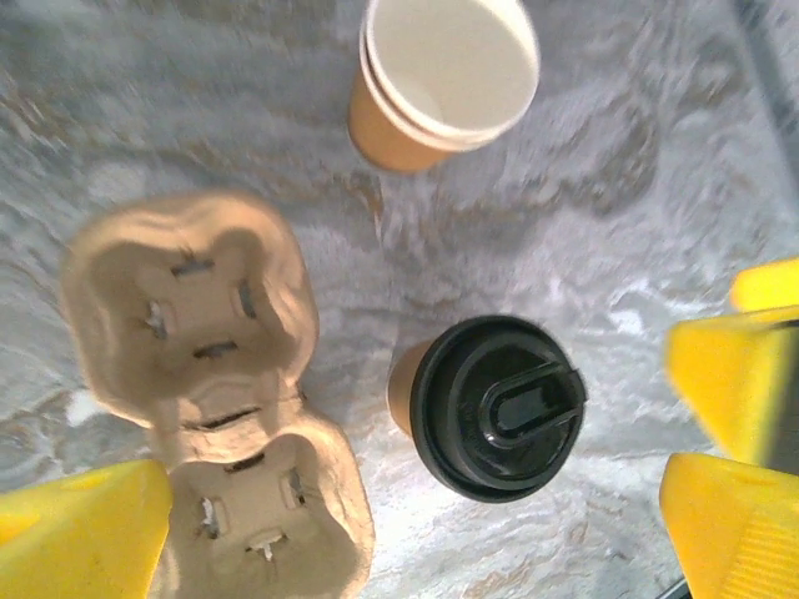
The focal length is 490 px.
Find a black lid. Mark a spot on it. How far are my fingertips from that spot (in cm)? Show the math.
Where the fingertips would meet: at (412, 484), depth: about 9.3 cm
Black lid: at (497, 396), depth: about 21.9 cm
Forward = object depth - fingertip depth = 21.9 - 9.3 = 12.6 cm
Right of the fingertips: about 4.0 cm
Down from the fingertips: about 0.8 cm
Straight-line distance = sqrt(forward^2 + right^2 + down^2) = sqrt(12.6^2 + 4.0^2 + 0.8^2) = 13.2 cm
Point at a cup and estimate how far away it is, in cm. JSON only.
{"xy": [447, 74], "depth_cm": 22.7}
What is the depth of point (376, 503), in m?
0.303
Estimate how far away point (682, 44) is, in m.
0.423
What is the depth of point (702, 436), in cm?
39.6
